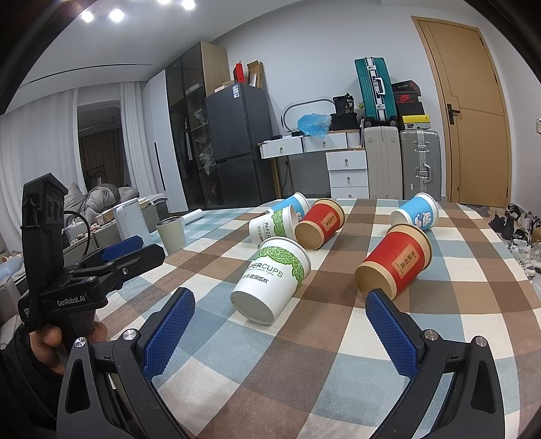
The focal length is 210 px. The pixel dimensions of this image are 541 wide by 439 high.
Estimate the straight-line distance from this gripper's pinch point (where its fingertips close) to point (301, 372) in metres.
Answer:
0.088

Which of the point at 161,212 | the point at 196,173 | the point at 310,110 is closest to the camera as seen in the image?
the point at 161,212

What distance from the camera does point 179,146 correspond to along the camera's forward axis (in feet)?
8.066

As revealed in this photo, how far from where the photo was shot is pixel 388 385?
0.116 m

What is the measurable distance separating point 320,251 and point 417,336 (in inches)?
11.22

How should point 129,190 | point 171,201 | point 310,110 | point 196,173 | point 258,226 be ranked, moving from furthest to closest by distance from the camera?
point 171,201 > point 196,173 > point 310,110 > point 129,190 > point 258,226

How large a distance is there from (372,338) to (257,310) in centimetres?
11.9

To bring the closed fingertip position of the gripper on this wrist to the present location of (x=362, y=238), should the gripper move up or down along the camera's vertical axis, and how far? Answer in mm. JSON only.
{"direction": "up", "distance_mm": 26}

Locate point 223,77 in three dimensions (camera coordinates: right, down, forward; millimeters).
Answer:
(-742, -2040, 2074)

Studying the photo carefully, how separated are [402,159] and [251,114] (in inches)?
59.79

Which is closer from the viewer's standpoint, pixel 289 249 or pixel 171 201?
pixel 289 249

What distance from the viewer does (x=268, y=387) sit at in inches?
5.46

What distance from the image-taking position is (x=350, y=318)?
0.198 metres

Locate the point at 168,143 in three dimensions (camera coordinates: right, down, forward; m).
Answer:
(-1.619, -1.306, 2.494)

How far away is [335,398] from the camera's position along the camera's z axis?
0.119 meters

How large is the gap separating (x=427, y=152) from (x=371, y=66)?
34.05 inches

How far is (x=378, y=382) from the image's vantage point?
0.399 ft

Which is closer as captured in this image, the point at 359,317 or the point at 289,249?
the point at 359,317

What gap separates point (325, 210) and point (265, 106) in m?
2.256

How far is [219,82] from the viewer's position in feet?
6.728

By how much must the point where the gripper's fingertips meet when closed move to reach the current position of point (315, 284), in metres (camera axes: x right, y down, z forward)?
(0.046, 0.031, 0.138)

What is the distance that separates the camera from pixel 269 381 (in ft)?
0.474

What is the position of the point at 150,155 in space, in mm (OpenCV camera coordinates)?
(-2137, -1287, 2755)

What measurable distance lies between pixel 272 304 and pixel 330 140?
172.1 centimetres

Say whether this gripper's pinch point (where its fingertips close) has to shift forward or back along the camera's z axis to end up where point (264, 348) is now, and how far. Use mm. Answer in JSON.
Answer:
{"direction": "forward", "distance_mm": 52}

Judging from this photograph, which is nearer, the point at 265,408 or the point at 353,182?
the point at 265,408

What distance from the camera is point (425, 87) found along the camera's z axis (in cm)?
130.8
